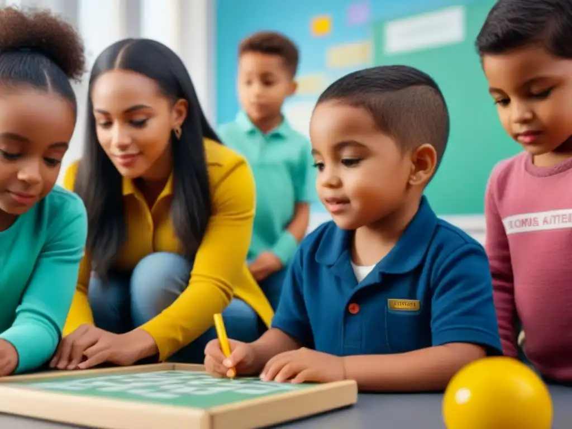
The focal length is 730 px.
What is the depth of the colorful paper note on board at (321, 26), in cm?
273.4
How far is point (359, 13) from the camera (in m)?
2.65
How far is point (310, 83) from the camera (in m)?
2.78
